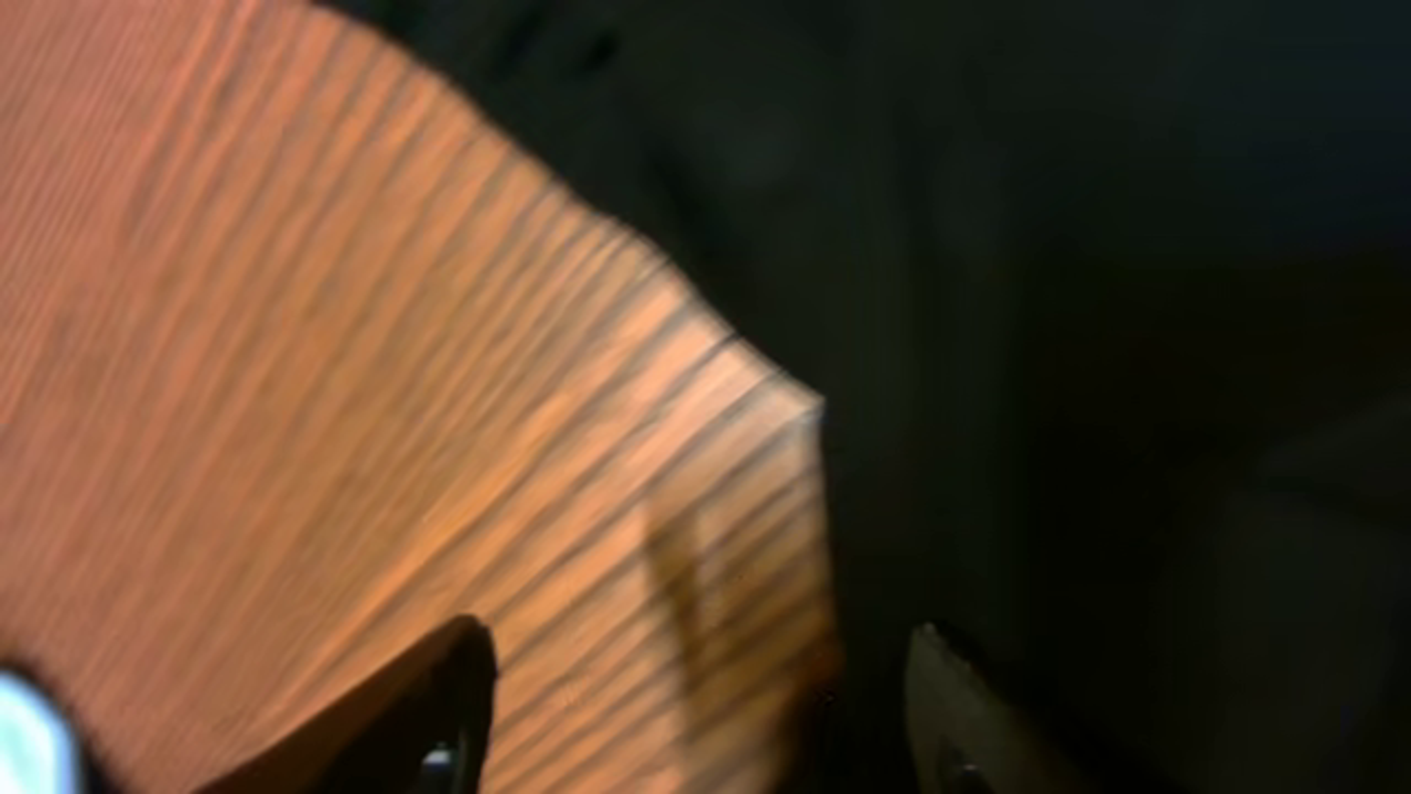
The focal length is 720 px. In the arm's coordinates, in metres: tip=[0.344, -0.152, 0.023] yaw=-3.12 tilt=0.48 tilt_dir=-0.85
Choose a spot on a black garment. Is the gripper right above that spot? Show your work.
Black garment: pixel (1030, 210)
Going straight down, the gripper lands at: (757, 581)
Error right in the image: about 0.042 m
Error up in the image: about 0.061 m
Image right, in the arm's axes = (cos(yaw), sin(yaw)) = (cos(-3.12), sin(-3.12)) = (-1.000, -0.022)
Image up, in the arm's axes = (-sin(yaw), cos(yaw)) = (0.022, -1.000)
Move = error right * image right + error up * image up = 0.042 * (-1.000, -0.022) + 0.061 * (0.022, -1.000) = (-0.041, -0.062) m
Target = tip + move = (0.344, -0.152) + (-0.041, -0.062) = (0.303, -0.214) m
Distance to move = sqrt((-0.041)^2 + (-0.062)^2) = 0.074 m
Lined up (within 0.02 m)? 0.074 >= 0.02, so no
